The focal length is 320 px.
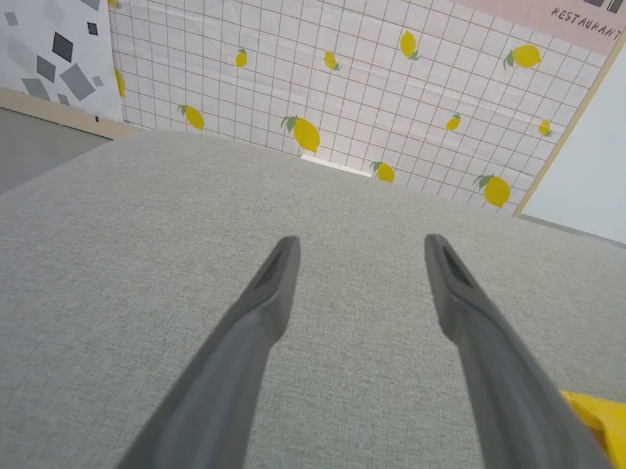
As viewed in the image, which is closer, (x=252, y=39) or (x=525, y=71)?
(x=525, y=71)

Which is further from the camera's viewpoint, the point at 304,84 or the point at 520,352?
the point at 304,84

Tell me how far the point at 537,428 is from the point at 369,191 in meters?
0.357

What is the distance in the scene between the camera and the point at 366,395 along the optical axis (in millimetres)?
189

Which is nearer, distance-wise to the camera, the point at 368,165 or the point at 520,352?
the point at 520,352

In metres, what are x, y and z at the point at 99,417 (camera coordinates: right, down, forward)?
(-0.106, 0.092, 0.169)

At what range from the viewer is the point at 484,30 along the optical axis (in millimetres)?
672

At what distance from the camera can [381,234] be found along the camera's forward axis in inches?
12.43

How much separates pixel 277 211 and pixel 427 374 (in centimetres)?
19.5

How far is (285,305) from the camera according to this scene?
90mm

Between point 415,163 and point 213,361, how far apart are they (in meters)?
0.909

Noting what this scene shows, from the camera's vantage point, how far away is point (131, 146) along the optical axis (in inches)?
15.84

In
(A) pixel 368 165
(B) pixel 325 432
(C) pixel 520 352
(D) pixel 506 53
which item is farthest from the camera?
(A) pixel 368 165

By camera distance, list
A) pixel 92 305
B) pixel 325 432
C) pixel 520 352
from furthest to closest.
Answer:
pixel 92 305 → pixel 325 432 → pixel 520 352

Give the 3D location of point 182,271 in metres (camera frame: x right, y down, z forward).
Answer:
(-0.094, 0.027, 0.244)

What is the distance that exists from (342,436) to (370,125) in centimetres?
81.1

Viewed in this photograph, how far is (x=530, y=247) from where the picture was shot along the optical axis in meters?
0.351

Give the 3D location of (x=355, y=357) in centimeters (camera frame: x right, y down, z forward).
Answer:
(2.8, 8.0, 20.7)

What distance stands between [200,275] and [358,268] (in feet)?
0.401

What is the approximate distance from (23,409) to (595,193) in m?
1.405

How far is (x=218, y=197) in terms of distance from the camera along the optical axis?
323 millimetres

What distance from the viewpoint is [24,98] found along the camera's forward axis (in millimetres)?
1052

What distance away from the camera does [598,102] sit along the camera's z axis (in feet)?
2.722
